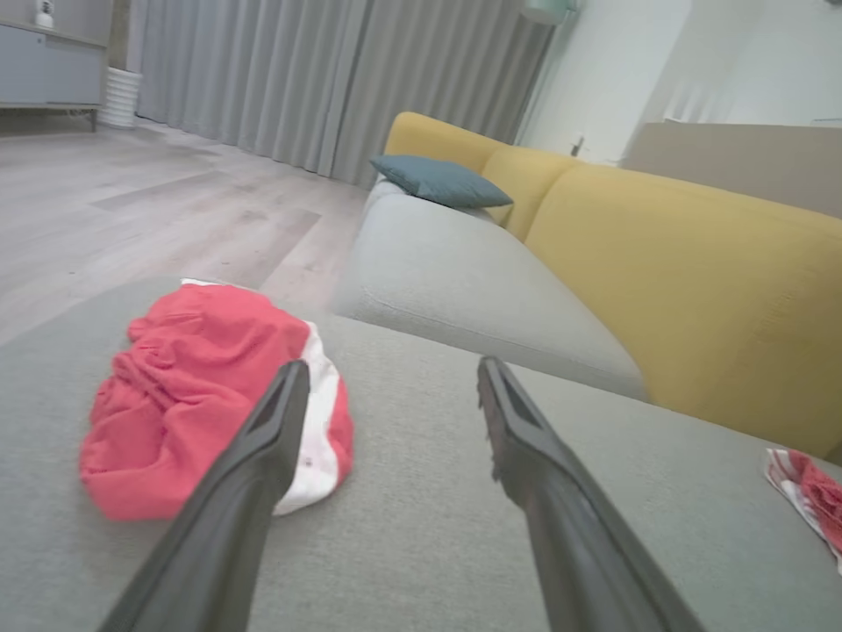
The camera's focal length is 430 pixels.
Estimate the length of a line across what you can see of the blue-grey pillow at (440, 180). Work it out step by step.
True size: about 64.5 cm
Opposite edges: (371, 160), (511, 202)
Size in the image = sqrt((511 - 371)^2 + (202 - 160)^2) = 146 px
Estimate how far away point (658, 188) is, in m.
1.01
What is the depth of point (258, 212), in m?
2.09
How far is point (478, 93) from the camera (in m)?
3.42
